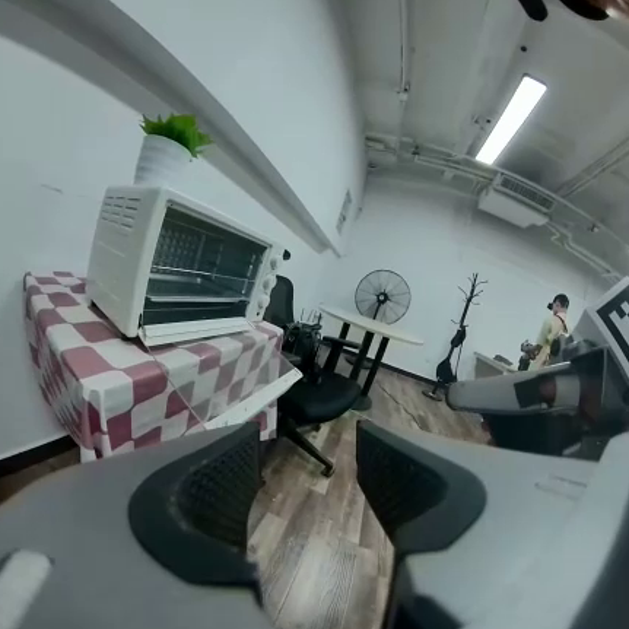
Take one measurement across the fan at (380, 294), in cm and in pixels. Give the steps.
True size: about 76.3 cm
Opposite edges: (358, 287), (409, 304)
Size in the image = sqrt((409 - 358)^2 + (304 - 287)^2) = 54 px
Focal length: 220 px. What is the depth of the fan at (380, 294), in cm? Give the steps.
Depth = focal length * true size / size in the image = 220 * 76.3 / 54 = 310.9 cm
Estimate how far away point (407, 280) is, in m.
3.040
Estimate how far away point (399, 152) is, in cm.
245.9
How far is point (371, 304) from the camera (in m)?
3.041
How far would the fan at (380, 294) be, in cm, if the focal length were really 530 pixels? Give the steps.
Depth = focal length * true size / size in the image = 530 * 76.3 / 54 = 748.9 cm
